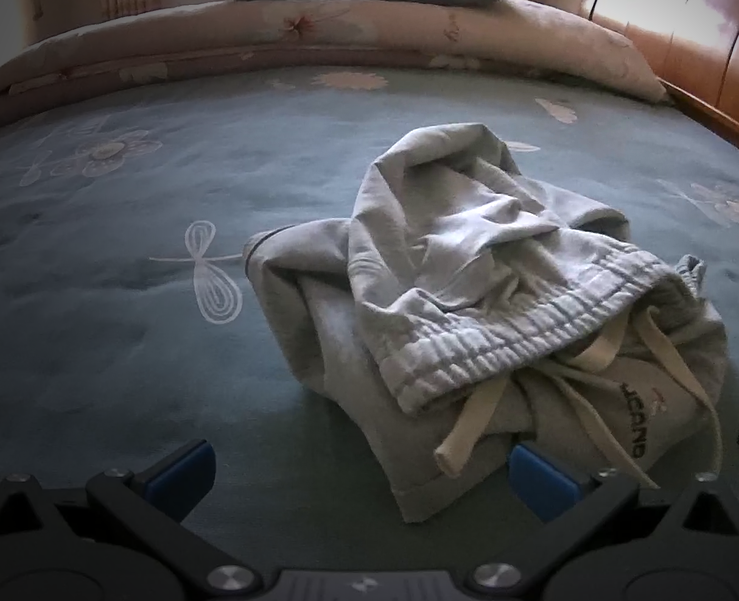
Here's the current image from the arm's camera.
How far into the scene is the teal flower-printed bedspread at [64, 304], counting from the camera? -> 30.3 cm.
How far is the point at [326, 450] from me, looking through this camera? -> 22.5 cm.
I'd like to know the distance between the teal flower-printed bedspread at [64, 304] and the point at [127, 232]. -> 9.9 cm.
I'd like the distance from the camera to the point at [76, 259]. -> 34.8 cm.
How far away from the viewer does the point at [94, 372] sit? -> 25.6 cm.
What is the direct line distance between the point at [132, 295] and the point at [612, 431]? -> 32.6 cm.
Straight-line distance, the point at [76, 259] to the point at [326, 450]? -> 29.5 cm.
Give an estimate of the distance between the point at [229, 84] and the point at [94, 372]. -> 72.5 cm.
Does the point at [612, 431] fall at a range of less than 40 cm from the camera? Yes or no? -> Yes.
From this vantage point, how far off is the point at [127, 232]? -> 37.5 cm.
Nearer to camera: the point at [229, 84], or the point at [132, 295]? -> The point at [132, 295].
